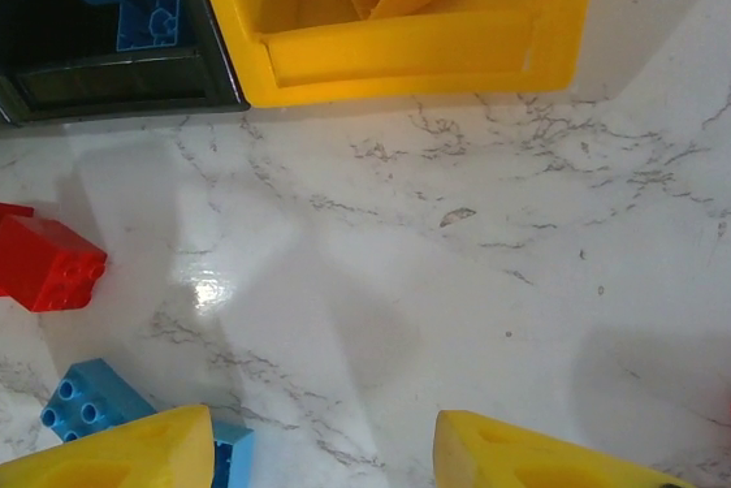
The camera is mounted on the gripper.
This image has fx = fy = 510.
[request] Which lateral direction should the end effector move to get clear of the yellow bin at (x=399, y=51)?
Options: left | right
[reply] left
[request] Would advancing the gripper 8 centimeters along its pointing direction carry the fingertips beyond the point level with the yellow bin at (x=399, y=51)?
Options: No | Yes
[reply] No
